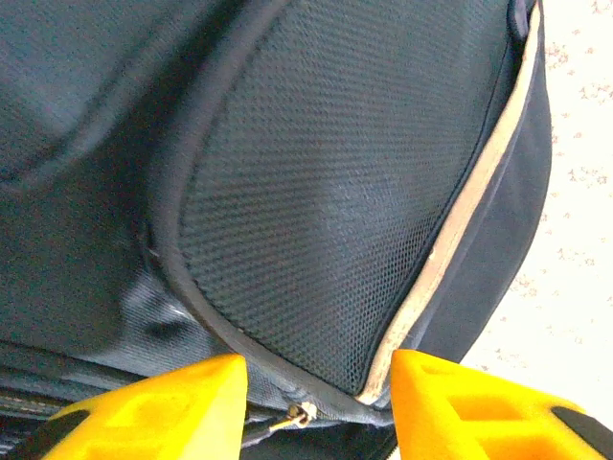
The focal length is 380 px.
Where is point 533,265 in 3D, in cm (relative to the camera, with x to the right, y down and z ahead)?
(32.7, 5.2, 55.0)

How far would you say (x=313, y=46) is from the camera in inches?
3.95

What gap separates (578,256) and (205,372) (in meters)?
0.59

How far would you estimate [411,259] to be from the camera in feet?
0.45

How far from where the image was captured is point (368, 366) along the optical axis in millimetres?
130

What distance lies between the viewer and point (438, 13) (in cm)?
13.8

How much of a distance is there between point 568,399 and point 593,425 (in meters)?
0.61

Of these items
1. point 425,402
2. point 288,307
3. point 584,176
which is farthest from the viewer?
point 584,176

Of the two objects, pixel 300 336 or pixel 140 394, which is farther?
pixel 300 336

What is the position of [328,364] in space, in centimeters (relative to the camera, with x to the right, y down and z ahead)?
(0.5, 4.2, 11.7)

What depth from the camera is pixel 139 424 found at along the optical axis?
6.3cm

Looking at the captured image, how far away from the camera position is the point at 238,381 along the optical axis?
84 mm

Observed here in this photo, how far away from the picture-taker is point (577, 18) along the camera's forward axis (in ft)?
1.68

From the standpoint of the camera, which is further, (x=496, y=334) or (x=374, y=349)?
(x=496, y=334)

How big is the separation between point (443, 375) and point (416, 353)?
0.01m

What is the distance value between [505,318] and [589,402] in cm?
14.6

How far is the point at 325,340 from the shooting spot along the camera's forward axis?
0.12 metres
